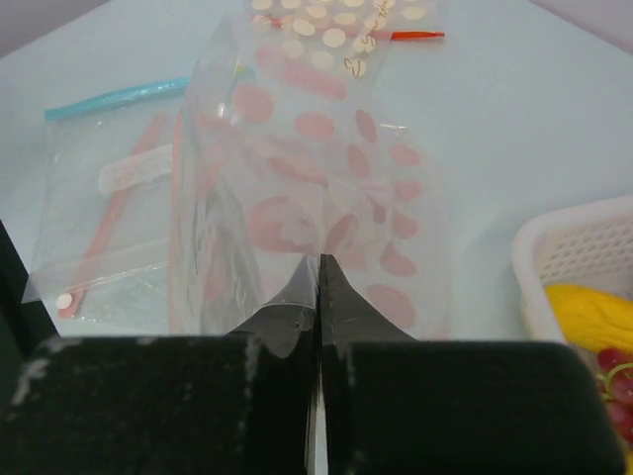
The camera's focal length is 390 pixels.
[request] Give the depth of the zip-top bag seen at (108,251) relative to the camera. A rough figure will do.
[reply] Somewhere near 41 cm.
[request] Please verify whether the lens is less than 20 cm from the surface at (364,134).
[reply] no
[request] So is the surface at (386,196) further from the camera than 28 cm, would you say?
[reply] yes
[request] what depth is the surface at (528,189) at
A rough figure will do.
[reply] That's 41 cm.
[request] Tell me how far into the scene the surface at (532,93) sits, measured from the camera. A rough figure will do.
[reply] I'd say 48 cm.
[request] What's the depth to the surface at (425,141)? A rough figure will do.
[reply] It's roughly 45 cm from the lens.
